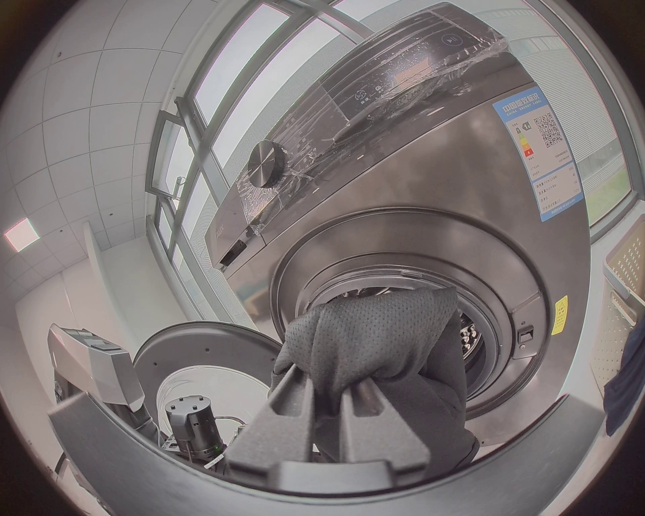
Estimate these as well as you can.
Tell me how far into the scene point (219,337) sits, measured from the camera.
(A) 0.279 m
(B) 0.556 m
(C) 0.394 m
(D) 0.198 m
(A)

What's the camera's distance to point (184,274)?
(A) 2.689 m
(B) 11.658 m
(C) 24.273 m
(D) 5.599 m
(A)

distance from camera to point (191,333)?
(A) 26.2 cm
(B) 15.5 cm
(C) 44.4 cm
(A)

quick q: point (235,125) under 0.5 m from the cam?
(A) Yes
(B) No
(B)

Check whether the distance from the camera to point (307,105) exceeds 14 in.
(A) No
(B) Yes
(A)

